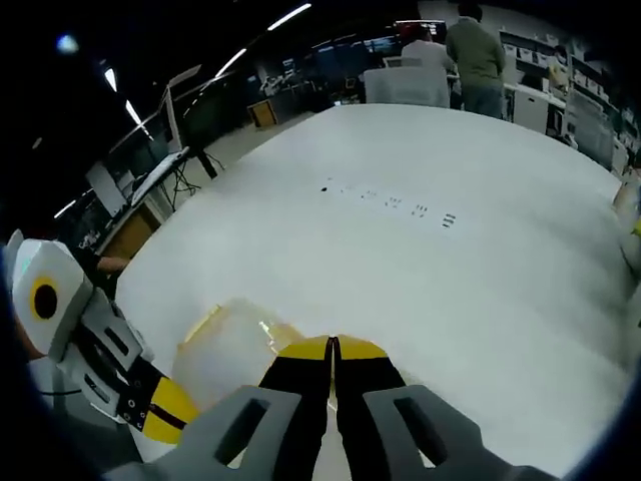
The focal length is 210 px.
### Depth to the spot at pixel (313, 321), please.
208 mm

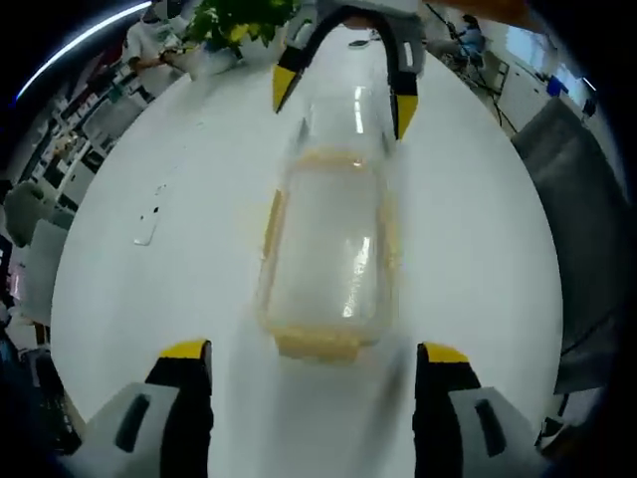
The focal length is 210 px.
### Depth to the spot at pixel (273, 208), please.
207 mm

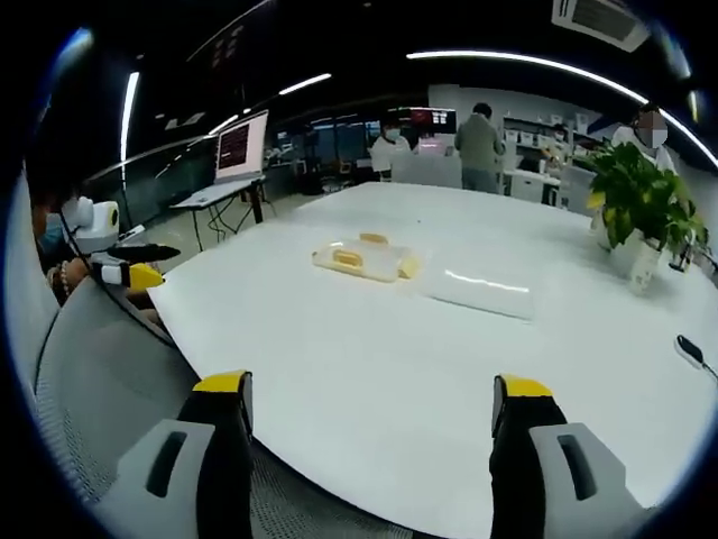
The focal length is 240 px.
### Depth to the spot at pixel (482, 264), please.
413 mm

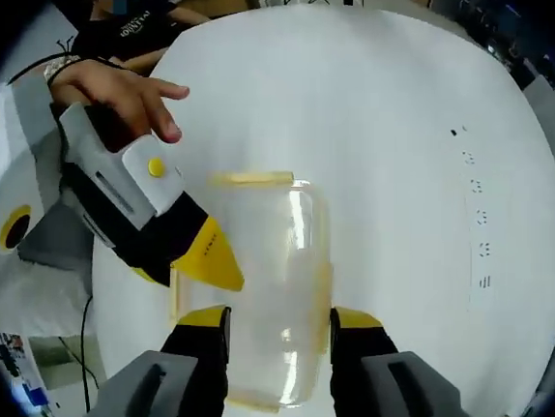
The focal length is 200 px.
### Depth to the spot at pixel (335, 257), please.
189 mm

